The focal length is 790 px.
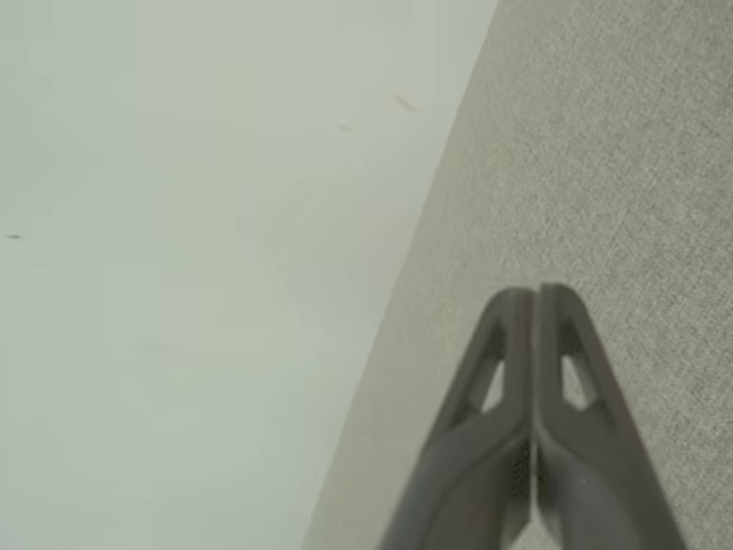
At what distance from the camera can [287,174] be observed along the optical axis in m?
0.587

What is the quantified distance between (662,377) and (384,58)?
0.398 m

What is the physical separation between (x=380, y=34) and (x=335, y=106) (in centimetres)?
6.0

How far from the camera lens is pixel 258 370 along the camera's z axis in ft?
2.190

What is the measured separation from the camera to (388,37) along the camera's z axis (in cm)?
53.8

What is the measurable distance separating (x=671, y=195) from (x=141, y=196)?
0.440 m

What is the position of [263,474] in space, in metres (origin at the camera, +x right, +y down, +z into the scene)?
(-0.082, 0.169, 0.718)

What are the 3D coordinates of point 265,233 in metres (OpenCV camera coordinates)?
(-0.071, -0.031, 0.612)

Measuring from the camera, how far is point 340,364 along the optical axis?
68.1 centimetres

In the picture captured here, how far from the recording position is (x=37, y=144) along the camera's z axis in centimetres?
54.4

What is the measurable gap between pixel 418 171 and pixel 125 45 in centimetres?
20.8

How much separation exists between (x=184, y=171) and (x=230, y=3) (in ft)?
0.396

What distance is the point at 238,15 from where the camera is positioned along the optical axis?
0.524 m

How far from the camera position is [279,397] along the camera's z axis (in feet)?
2.248

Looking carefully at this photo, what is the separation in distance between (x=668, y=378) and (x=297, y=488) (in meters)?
0.585

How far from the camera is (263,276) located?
0.632m

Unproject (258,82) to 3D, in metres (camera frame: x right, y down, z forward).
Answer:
(-0.069, -0.129, 0.549)

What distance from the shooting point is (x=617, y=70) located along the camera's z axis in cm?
25.7
